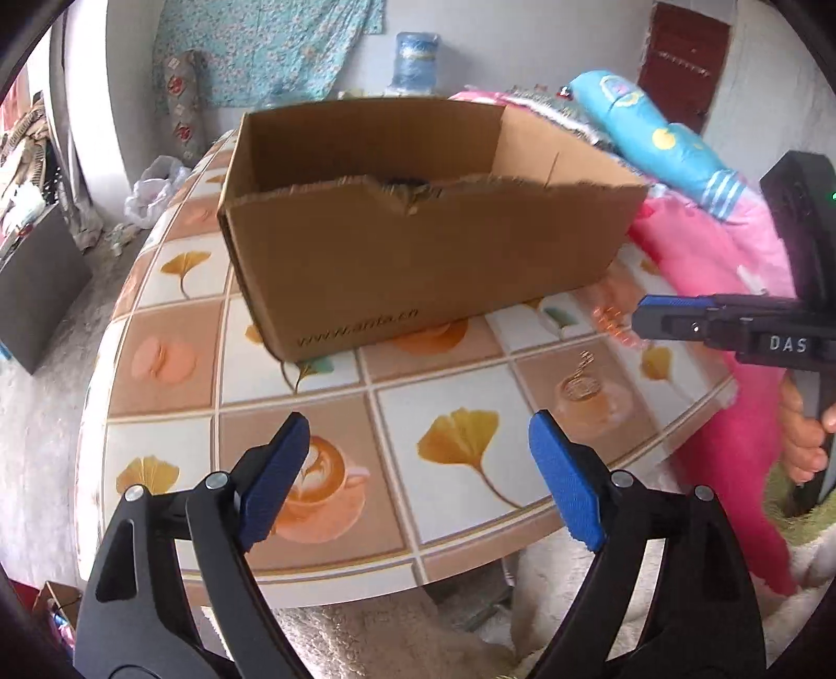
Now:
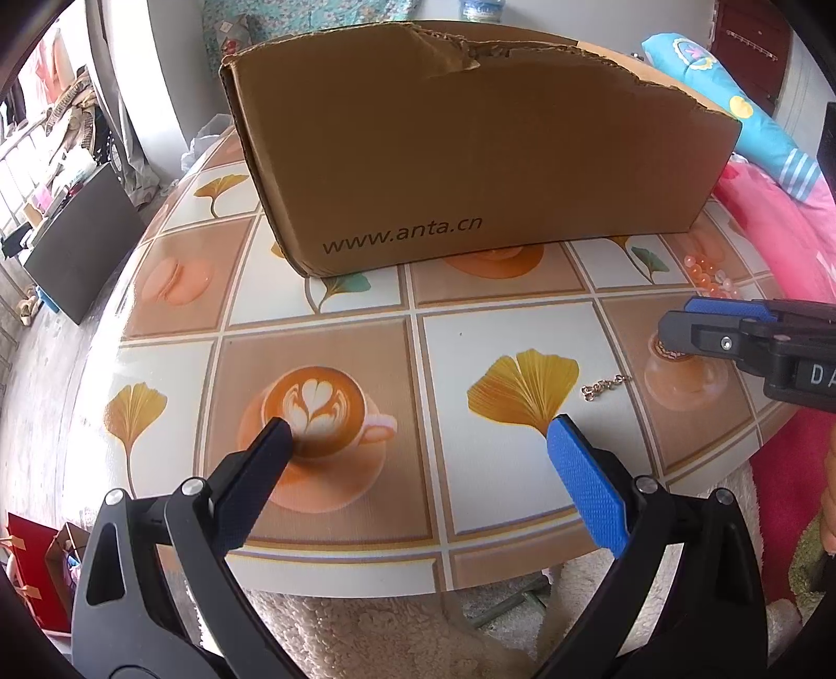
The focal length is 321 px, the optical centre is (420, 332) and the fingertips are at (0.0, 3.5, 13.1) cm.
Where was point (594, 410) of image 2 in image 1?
[510, 450]
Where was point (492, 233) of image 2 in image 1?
[427, 317]
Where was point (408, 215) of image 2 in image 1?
[361, 315]
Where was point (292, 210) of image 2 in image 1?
[275, 320]
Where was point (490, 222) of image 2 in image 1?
[424, 311]
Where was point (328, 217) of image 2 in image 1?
[301, 321]
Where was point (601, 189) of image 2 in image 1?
[514, 272]
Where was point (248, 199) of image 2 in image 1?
[215, 280]
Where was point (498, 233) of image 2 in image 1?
[431, 316]
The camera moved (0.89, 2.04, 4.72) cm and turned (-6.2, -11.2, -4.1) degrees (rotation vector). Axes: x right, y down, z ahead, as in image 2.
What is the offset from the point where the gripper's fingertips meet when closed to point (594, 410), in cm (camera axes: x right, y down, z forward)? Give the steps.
Match in image 1: (510, 450)
Lens distortion: too large to triangulate
Depth by eye ≈ 11.9 cm
Right of the camera ≈ 7.4 cm
Down from the camera ≈ 3.3 cm
Offset = (right, down, depth) - fingertips = (7.4, 3.3, 11.9) - (0.0, 3.5, 13.1) = (7.4, -0.2, -1.2) cm
Between the fingers? no
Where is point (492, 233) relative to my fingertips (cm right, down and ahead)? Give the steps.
Match in image 1: (427, 317)
Lens distortion: too large to triangulate
Depth by eye ≈ 15.6 cm
Right of the camera ≈ 3.7 cm
Down from the camera ≈ -5.1 cm
Offset = (right, down, depth) - fingertips = (3.7, -5.1, 15.6) - (0.0, 3.5, 13.1) = (3.7, -8.6, 2.5) cm
Between the fingers? no
